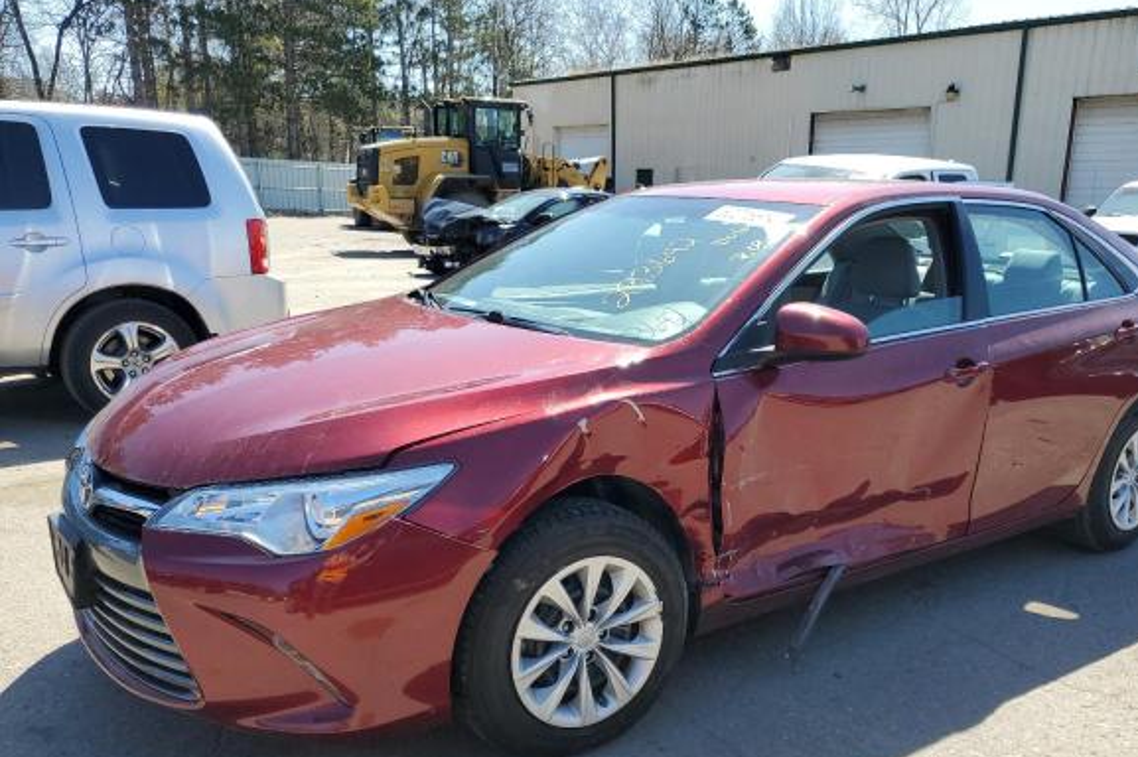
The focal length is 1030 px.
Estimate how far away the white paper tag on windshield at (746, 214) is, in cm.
367.1
